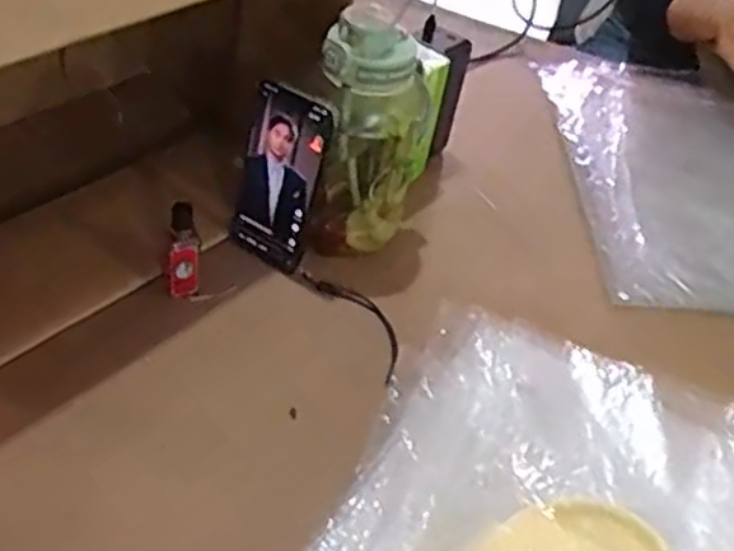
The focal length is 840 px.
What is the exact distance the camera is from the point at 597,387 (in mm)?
633

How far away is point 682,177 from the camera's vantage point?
2.992ft

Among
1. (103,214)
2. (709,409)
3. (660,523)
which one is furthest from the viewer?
(103,214)

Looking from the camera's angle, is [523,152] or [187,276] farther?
[523,152]

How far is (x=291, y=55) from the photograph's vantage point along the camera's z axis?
0.758 m

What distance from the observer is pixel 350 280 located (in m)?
0.757

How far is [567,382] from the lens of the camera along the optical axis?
0.633m

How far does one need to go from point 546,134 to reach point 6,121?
574 mm

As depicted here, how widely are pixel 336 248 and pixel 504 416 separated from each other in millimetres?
229

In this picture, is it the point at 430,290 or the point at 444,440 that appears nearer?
the point at 444,440

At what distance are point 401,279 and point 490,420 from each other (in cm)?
19.9

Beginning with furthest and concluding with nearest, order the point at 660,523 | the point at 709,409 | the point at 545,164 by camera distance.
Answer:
the point at 545,164, the point at 709,409, the point at 660,523

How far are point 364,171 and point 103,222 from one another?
0.231 meters

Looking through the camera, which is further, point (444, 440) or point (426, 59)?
point (426, 59)

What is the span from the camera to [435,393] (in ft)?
1.992

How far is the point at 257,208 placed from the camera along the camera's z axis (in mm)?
734

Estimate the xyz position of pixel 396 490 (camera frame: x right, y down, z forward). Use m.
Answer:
(0.018, 0.137, 0.546)

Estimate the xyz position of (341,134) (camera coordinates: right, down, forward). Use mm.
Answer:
(-22, -116, 692)

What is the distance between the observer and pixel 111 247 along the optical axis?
0.701 m

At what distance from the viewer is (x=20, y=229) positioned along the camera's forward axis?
27.14 inches

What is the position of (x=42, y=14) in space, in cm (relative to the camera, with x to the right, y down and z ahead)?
(-24.5, -19.8, 61.3)

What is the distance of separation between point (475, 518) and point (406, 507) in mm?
42

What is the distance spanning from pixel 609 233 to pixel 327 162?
287 millimetres
